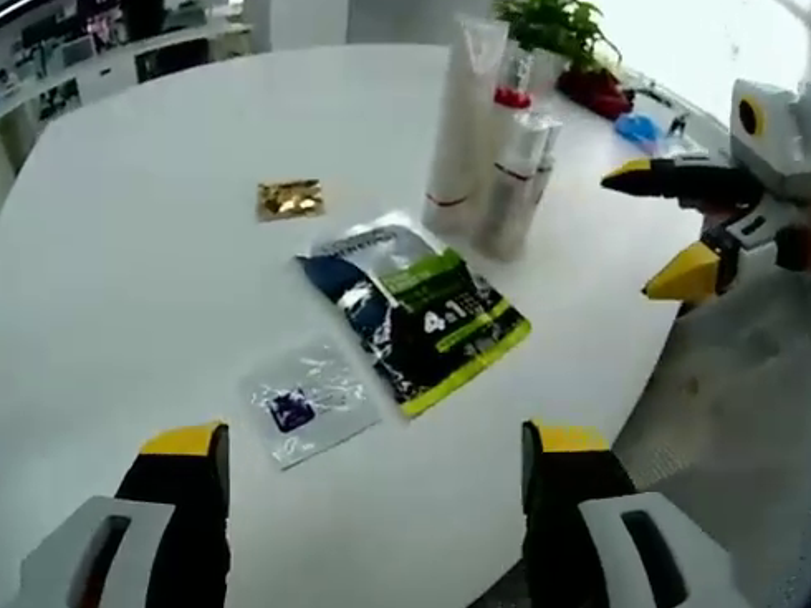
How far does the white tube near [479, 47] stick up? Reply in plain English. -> It's 17.7 centimetres tall.
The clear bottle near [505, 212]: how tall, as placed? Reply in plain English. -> It stands 12.0 centimetres high.
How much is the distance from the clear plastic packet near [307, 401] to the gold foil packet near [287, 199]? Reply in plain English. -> About 20.4 centimetres.
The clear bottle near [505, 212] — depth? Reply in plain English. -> I'd estimate 25.5 centimetres.
